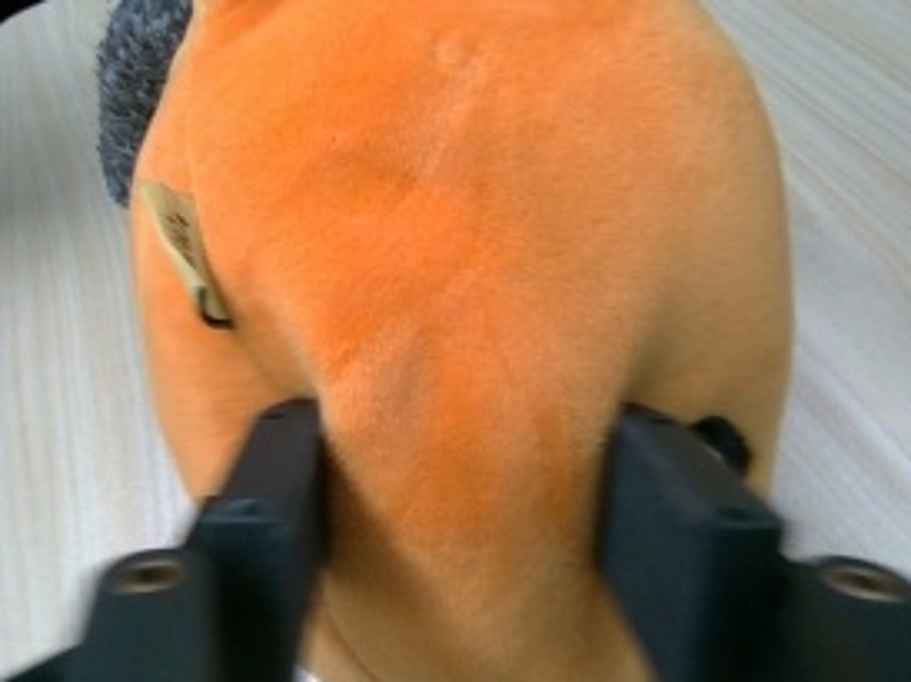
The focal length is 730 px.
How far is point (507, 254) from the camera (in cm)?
9.1
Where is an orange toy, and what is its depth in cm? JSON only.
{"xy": [460, 204], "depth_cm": 9.1}
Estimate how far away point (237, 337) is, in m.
0.104
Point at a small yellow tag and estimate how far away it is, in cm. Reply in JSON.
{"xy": [171, 207], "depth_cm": 10.3}
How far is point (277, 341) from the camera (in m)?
0.097
